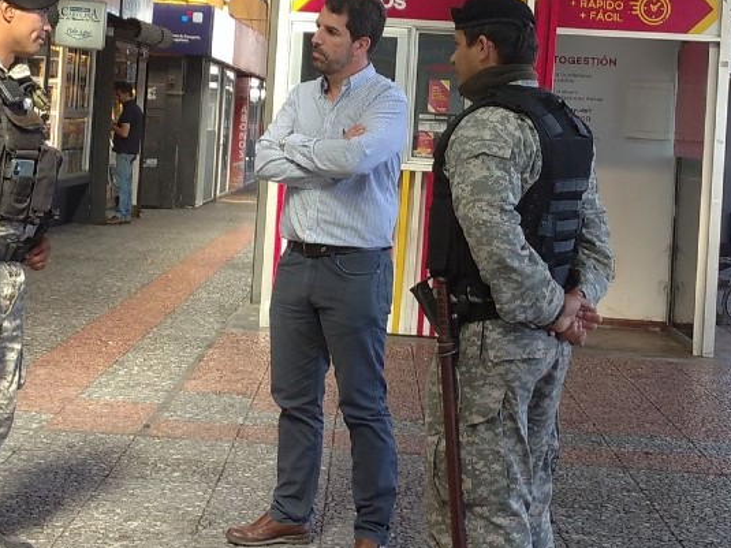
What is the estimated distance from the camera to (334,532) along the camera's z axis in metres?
5.09

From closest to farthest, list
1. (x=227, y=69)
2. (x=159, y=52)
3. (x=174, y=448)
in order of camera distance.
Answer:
(x=174, y=448), (x=159, y=52), (x=227, y=69)

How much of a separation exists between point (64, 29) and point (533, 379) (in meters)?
12.4

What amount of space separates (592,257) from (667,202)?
712cm

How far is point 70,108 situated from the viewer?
57.2 feet

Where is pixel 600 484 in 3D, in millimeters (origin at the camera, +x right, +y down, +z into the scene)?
(1007, 902, 5974)

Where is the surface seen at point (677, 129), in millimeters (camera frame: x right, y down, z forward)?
(2360, -1098, 10572)

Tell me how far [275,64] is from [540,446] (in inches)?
241

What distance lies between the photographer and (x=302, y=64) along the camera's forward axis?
9395mm

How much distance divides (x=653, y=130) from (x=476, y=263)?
750 cm

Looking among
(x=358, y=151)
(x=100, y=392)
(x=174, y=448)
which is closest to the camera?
(x=358, y=151)

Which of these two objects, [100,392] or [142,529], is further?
[100,392]

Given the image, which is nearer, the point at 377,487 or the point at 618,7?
the point at 377,487

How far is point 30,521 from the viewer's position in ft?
16.4

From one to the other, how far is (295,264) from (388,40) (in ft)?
16.4

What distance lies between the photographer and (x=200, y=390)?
7498mm

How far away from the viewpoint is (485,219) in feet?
11.5

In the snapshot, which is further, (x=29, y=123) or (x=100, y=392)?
(x=100, y=392)

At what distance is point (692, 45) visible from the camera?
10.1 meters

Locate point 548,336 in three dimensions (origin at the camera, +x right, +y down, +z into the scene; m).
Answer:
(0.49, 0.17, 3.70)

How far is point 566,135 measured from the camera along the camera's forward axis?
367 cm

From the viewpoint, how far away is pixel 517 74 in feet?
12.0

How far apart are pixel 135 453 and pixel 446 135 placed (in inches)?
114
